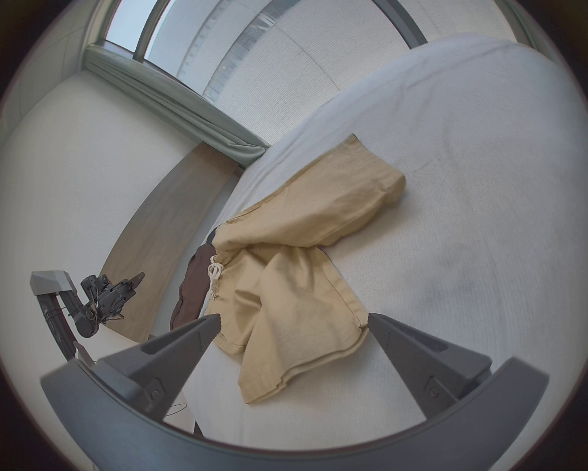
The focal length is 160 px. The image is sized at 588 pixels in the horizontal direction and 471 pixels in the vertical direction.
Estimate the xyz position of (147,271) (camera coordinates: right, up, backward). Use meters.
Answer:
(-0.812, -0.197, -0.684)

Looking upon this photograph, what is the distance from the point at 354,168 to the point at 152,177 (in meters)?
1.270

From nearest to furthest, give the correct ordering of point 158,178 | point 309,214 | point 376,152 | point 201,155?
point 309,214, point 376,152, point 158,178, point 201,155

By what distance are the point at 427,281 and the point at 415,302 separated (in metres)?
0.018

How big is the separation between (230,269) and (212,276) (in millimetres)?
68

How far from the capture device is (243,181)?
1025 mm

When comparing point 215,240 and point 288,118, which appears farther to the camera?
point 288,118

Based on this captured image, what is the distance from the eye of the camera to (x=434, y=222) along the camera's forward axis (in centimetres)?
10.9

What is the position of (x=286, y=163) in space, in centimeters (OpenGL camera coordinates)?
(-1.9, 25.2, -52.7)

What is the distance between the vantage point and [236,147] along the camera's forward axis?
111.6cm

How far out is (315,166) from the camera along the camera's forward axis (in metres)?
0.326

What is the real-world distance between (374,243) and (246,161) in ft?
4.360

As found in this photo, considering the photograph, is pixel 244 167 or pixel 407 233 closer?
pixel 407 233

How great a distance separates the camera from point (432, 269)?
96 mm

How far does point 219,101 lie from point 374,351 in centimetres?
152.5

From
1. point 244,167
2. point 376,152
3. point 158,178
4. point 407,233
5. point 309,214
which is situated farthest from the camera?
point 244,167

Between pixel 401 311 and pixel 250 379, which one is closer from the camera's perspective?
pixel 401 311

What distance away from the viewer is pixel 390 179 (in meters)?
0.134

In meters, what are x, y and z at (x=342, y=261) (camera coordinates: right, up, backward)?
(0.054, -0.027, -0.164)

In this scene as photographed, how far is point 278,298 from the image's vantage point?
14.5 cm

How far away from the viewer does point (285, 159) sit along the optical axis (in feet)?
1.901

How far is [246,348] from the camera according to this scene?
0.163 m

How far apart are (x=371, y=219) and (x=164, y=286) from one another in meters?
1.029
